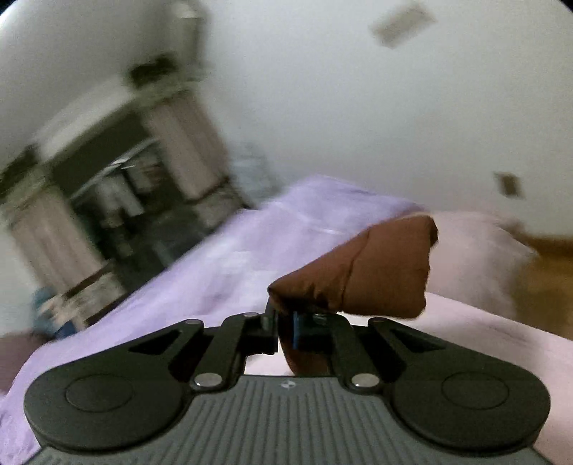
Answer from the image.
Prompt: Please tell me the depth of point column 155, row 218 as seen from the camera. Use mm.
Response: ~3245 mm.

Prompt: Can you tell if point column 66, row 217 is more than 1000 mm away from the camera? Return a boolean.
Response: True

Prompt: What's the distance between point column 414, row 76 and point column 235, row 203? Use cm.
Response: ~196.1 cm.

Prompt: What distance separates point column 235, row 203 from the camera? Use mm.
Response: ~2460 mm.

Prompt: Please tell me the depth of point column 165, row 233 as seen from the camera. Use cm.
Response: ~331.7 cm.

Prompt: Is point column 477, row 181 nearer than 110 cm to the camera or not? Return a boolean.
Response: True

